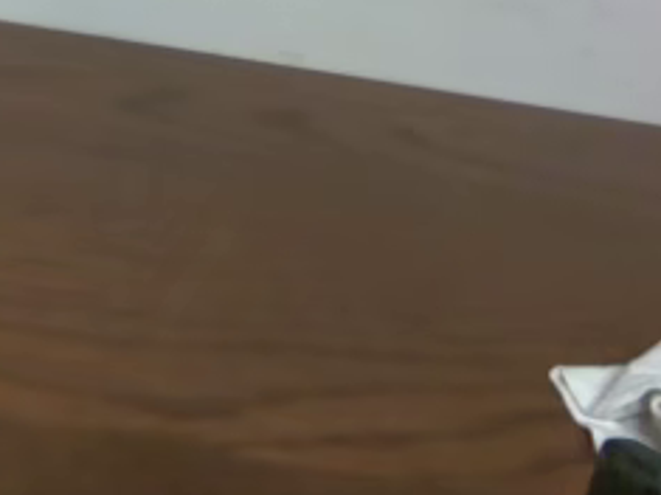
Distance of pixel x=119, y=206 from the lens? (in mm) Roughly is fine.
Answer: 430 millimeters.
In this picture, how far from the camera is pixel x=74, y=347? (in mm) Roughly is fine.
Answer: 345 millimeters.
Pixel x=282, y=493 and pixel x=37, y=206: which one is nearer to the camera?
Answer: Pixel x=282, y=493.
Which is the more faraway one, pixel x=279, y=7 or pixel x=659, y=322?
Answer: Pixel x=279, y=7.
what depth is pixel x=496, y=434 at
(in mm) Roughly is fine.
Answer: 376 millimeters.
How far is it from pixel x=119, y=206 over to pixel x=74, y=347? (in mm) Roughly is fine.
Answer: 103 millimeters.
